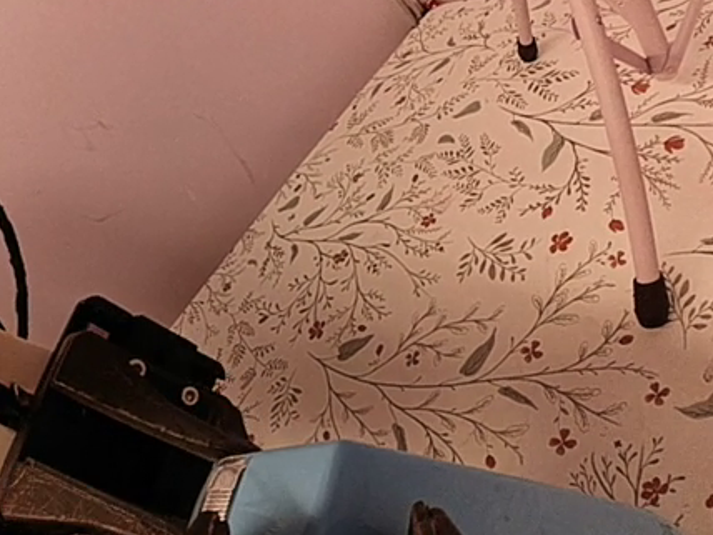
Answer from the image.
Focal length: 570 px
depth of the point at 502,82 = 47.4 centimeters.
depth of the point at 383,29 = 77.9 centimeters.
depth of the point at 592,364 = 28.1 centimeters.
depth of the point at 375,374 = 37.5 centimeters.
depth of the point at 693,84 = 33.3 centimeters.
depth of the point at 277,35 = 69.1 centimeters.
dist the point at 410,260 to the point at 277,35 = 42.5 centimeters.
range the point at 592,364 to the point at 502,82 = 28.7 centimeters.
